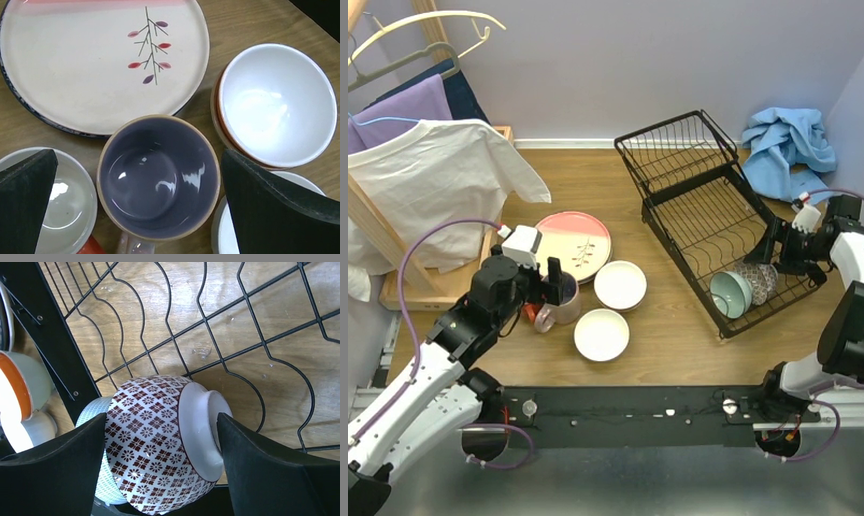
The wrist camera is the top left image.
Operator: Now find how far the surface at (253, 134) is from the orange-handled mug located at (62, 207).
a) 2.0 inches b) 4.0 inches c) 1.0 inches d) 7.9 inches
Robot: d) 7.9 inches
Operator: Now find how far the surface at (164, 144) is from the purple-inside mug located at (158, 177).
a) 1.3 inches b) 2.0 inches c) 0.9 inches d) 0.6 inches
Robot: b) 2.0 inches
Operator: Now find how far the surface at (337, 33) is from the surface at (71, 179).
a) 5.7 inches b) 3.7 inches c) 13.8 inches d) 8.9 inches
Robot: c) 13.8 inches
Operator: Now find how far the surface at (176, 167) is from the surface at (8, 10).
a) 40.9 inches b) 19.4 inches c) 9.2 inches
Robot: c) 9.2 inches
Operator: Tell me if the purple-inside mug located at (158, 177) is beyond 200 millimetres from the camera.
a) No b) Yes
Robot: b) Yes
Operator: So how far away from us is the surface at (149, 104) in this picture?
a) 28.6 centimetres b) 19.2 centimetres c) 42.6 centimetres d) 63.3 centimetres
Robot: a) 28.6 centimetres
